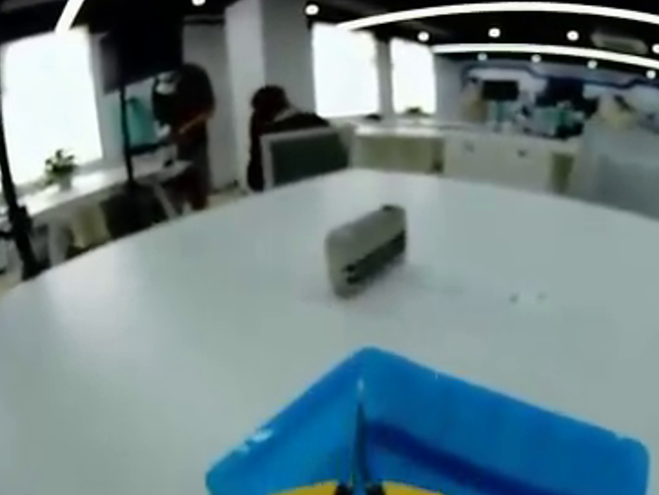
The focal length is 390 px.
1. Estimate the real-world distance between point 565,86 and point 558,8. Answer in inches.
It's about 57.9 in.
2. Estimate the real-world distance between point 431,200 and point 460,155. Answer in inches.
It's about 80.7 in.
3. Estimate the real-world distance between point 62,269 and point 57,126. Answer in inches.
It's about 165.6 in.
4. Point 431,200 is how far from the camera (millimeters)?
I'd say 740 mm.
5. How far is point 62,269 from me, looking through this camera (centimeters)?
58.3 cm from the camera.
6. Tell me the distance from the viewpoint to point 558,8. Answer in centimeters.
Approximately 335.1 cm.
